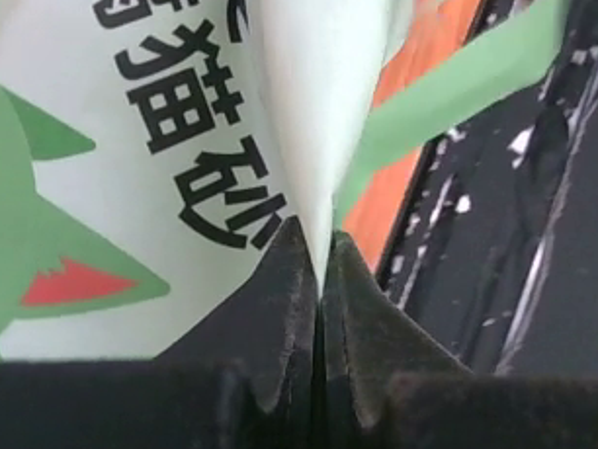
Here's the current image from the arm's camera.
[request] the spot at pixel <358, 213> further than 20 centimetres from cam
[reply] Yep.
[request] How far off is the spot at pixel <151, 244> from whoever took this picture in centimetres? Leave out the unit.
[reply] 18.3
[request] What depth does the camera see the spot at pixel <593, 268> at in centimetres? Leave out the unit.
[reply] 35.8
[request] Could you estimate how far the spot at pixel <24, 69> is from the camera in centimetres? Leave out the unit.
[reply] 17.9
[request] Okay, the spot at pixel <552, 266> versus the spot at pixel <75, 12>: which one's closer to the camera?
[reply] spot at pixel <75, 12>
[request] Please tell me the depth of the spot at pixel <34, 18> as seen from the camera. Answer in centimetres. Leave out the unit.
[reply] 17.8
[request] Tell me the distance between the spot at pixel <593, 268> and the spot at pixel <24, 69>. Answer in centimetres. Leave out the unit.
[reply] 27.7
